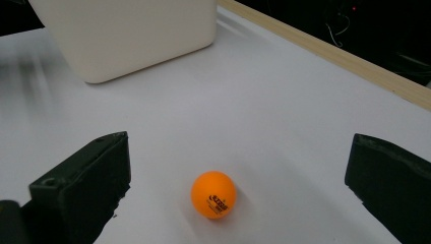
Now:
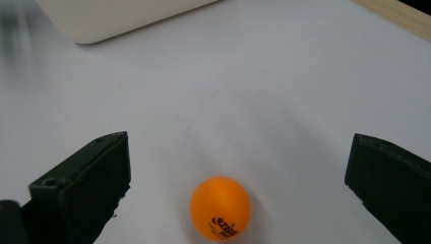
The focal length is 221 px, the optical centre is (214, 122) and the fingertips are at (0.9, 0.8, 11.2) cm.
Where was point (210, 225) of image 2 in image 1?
[208, 201]
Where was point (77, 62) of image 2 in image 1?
[88, 97]
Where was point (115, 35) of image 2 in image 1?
[120, 75]
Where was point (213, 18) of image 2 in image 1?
[199, 62]
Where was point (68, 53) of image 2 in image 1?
[80, 91]
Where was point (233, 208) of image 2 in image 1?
[224, 190]
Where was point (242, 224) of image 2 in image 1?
[231, 202]
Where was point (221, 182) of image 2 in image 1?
[214, 173]
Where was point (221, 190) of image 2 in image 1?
[215, 178]
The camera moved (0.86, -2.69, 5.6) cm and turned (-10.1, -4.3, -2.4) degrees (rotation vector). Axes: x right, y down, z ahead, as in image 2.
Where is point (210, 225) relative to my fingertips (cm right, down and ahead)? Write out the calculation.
Same point in image 1: (208, 201)
Lens distortion: small
With the camera's turn undone = (208, 201) rotated by (10.1, 4.3, 2.4) degrees = (222, 159)
Shift in y = 159 - 225 = -66 px
Pixels from centre = 159 - 122 = 37 px
Depth = (focal length * move down - pixels from centre * move ahead) / shift = (221 * (-2.69) - 37 * 5.6) / (-66) = (-594.49 - 207.2) / (-66) = -801.69 / (-66) = 12.1 cm
Right of the camera = (x - centre x) * depth / focal length = (210 - 214) * 12.1 / 221 = -0.2 cm
Down from the camera = (y - centre y) * depth / focal length = (225 - 122) * 12.1 / 221 = 5.6 cm
From the fingertips = (right, down, depth) - fingertips = (-0.2, 5.6, 12.1) - (0.9, 0.8, 11.2) = (-1.1, 4.8, 0.9) cm
Is that point where the fingertips would close? no
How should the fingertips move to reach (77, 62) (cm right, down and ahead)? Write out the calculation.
Same point in image 1: (88, 97)
Lens distortion: small
With the camera's turn undone = (88, 97) rotated by (10.1, 4.3, 2.4) degrees = (107, 53)
Shift in x = 107 - 77 = 30 px
Pixels from centre = 107 - 214 = -107 px
Depth = (focal length * move right - pixels from centre * move ahead) / shift = (221 * 0.86 - (-107) * 5.6) / 30 = (190.06 - (-599.2)) / 30 = 789.26 / 30 = 26.3 cm
Right of the camera = (x - centre x) * depth / focal length = (77 - 214) * 26.3 / 221 = -16.3 cm
Down from the camera = (y - centre y) * depth / focal length = (62 - 122) * 26.3 / 221 = -7.1 cm
From the fingertips = (right, down, depth) - fingertips = (-16.3, -7.1, 26.3) - (0.9, 0.8, 11.2) = (-17.2, -7.9, 15.1) cm
Is that point where the fingertips would close? no
